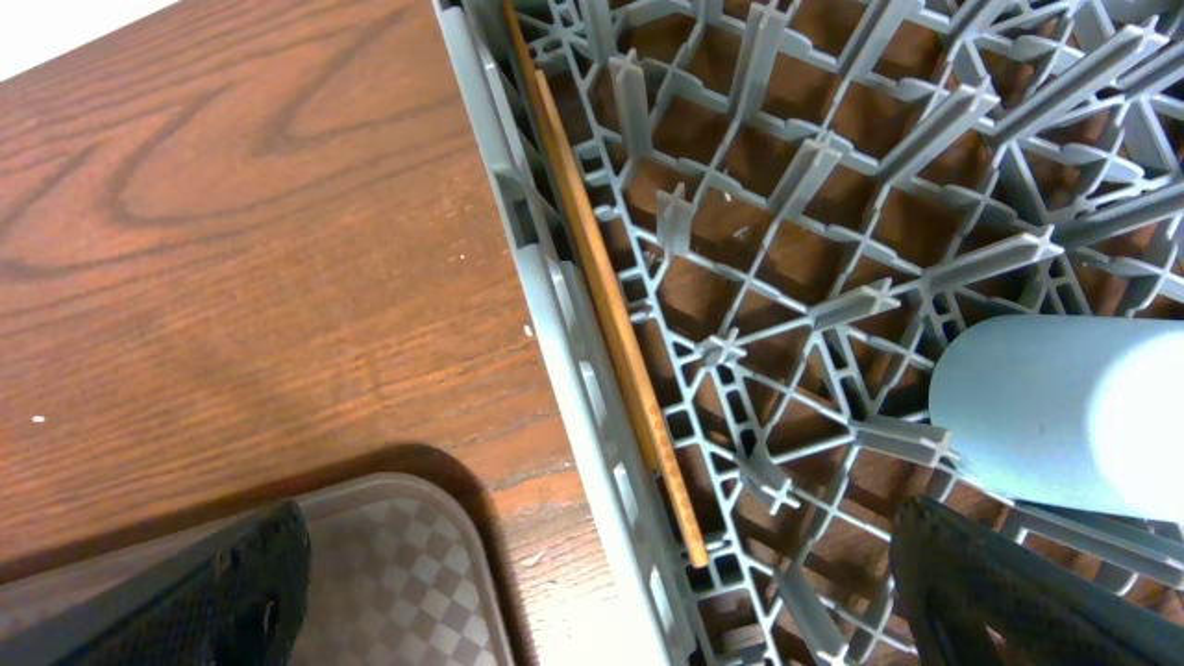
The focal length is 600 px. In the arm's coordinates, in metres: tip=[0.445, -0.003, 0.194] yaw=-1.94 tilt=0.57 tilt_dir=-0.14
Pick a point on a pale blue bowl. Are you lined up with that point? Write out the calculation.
Pale blue bowl: at (1073, 417)
Where the gripper would land: (640, 463)
Offset right in the image ≈ 0.133 m
Offset up in the image ≈ 0.020 m
Image right, in the arm's axes = (cos(yaw), sin(yaw)) = (cos(-1.94), sin(-1.94)) = (-0.361, -0.933)
Image up, in the arm's axes = (-sin(yaw), cos(yaw)) = (0.933, -0.361)
Move = offset right × image right + offset up × image up = 0.133 × (-0.361, -0.933) + 0.020 × (0.933, -0.361) = (-0.029, -0.131) m
Target = tip + move = (0.445, -0.003) + (-0.029, -0.131) = (0.416, -0.134) m
Length of the move = √((-0.029)² + (-0.131)²) = 0.134 m
Lined up (within 0.02 m)? 0.134 ≥ 0.02, so no
